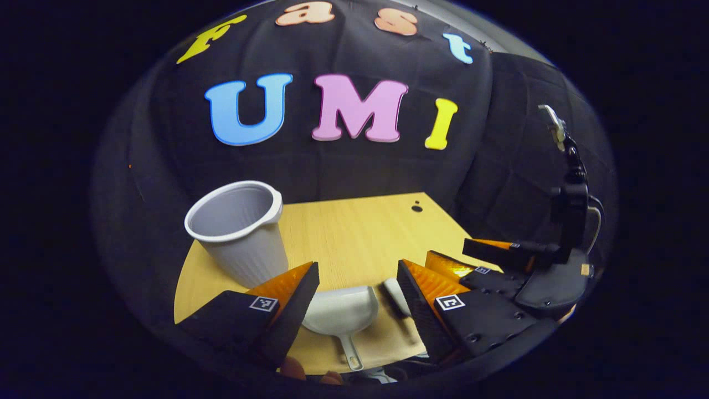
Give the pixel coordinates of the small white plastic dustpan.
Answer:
(339, 316)

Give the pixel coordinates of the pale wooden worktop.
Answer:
(354, 233)

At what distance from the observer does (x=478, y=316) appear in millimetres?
48

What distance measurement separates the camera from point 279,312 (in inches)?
2.56

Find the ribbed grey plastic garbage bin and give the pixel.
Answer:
[241,233]

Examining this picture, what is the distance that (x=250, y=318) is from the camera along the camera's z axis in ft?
0.167

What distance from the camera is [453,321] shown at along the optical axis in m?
0.050

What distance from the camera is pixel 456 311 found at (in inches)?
2.22
